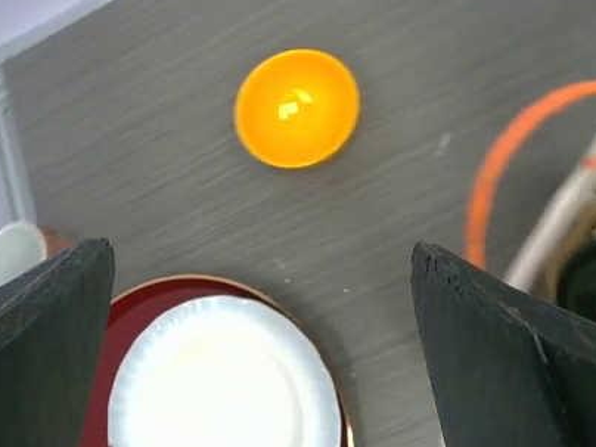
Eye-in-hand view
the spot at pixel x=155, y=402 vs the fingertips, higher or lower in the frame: lower
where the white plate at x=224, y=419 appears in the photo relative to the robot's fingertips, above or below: below
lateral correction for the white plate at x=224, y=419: left
